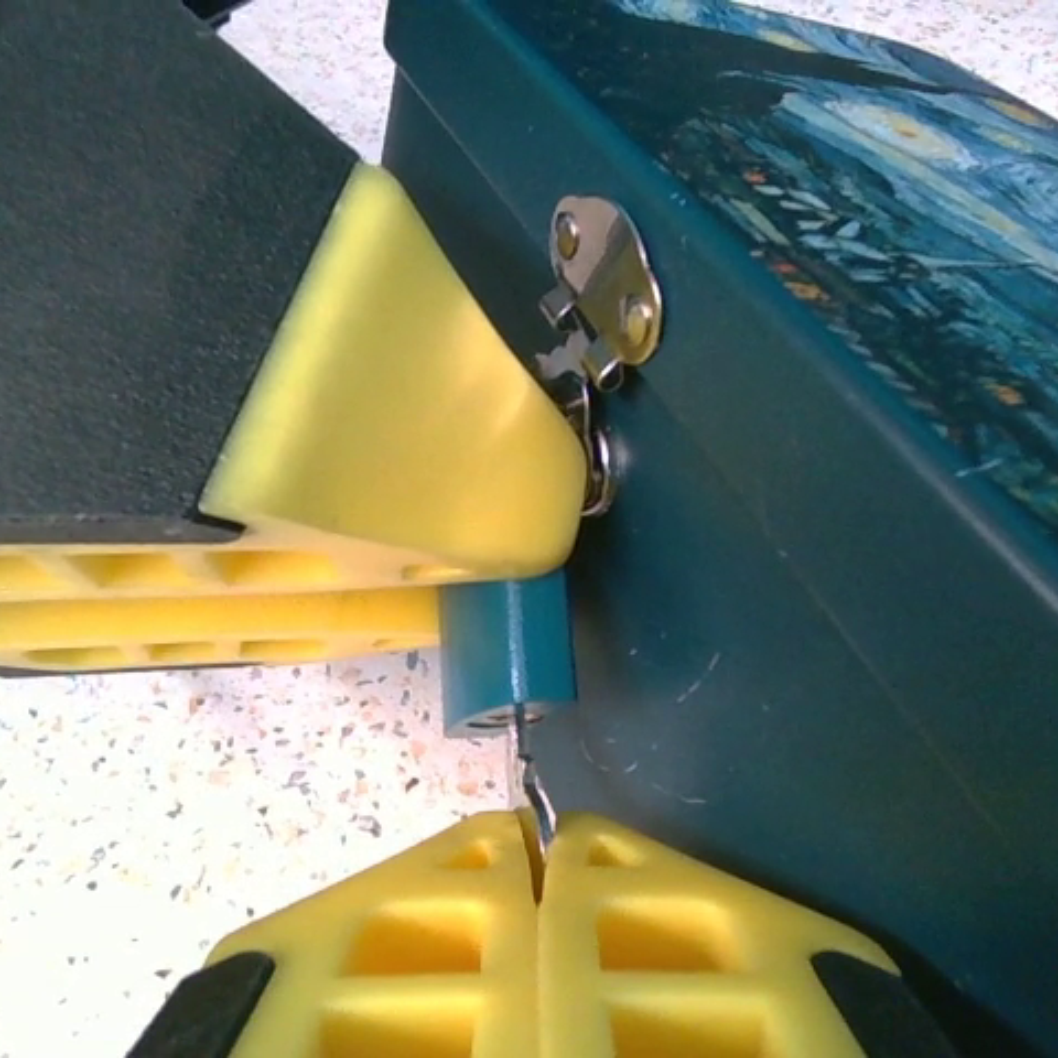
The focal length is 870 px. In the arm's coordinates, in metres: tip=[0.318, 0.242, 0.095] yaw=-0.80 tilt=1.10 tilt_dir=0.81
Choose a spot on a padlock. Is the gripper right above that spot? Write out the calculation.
Padlock: pixel (505, 649)
Spot straight below the gripper: (581, 987)
Error right in the image ≈ -0.002 m
Error up in the image ≈ 0.016 m
Image right, in the arm's axes = (cos(yaw), sin(yaw)) = (cos(-0.80), sin(-0.80)) = (0.697, -0.717)
Image up, in the arm's axes = (-sin(yaw), cos(yaw)) = (0.717, 0.697)
Move = error right × image right + error up × image up = -0.002 × (0.697, -0.717) + 0.016 × (0.717, 0.697) = (0.010, 0.013) m
Target = tip + move = (0.318, 0.242) + (0.010, 0.013) = (0.328, 0.255) m
Distance to move = √(0.010² + 0.013²) = 0.016 m
Lined up (within 0.02 m)? 0.016 < 0.02, so yes
